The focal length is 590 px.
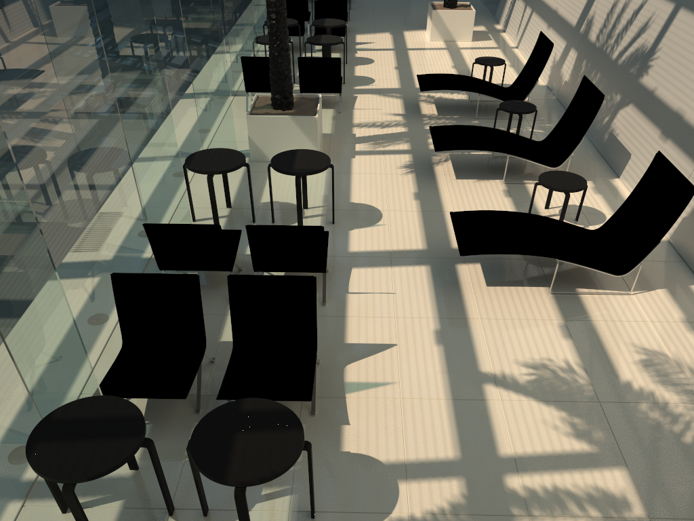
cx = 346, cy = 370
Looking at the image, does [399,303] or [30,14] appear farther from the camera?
[399,303]

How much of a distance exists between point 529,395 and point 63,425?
3.52m

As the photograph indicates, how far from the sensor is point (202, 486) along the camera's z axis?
4225 millimetres

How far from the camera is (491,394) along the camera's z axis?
4.95 meters

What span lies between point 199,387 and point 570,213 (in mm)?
5245

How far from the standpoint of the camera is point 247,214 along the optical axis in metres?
7.36

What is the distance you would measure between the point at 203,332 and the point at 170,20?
456 cm

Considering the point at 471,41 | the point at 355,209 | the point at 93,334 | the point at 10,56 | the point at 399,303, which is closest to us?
the point at 10,56

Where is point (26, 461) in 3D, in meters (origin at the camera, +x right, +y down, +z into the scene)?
(-2.24, 0.63, 4.12)

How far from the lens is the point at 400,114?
33.3 feet

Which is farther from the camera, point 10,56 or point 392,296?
point 392,296

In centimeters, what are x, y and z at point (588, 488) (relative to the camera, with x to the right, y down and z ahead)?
(173, 84, 422)

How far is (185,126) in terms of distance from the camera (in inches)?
307

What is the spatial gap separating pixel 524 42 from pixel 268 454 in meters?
13.3

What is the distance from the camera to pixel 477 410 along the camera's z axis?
15.8ft

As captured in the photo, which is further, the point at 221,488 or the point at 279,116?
the point at 279,116

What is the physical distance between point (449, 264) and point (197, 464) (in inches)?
160

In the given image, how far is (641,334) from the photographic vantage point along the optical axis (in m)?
5.57

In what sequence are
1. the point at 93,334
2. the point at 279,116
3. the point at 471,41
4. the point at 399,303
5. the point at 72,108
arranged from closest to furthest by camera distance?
1. the point at 72,108
2. the point at 93,334
3. the point at 399,303
4. the point at 279,116
5. the point at 471,41

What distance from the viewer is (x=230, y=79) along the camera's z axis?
1047 centimetres

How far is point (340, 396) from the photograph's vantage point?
194 inches

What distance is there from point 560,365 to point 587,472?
47.2 inches

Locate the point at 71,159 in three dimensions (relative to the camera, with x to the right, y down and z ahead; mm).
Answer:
(-2194, -1677, 4706)
